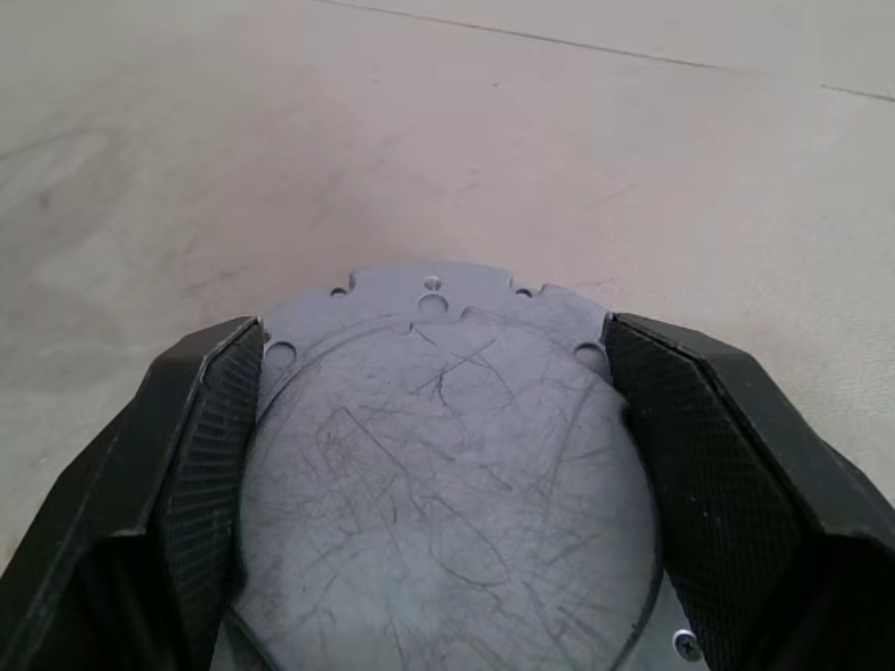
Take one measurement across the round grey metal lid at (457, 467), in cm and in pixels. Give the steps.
Actual size ≈ 5.2 cm
Edges: (246, 467), (641, 467)
Size in the image = 641 − 246 = 395 px
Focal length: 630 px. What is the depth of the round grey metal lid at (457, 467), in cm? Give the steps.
Distance from the camera = focal length × actual size / size in the image = 630 × 5.2 / 395 = 8.3 cm
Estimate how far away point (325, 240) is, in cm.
17.1
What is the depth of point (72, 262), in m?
0.193
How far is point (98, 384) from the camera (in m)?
0.155
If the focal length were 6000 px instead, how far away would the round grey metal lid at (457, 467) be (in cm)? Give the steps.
Distance from the camera = focal length × actual size / size in the image = 6000 × 5.2 / 395 = 79.0 cm
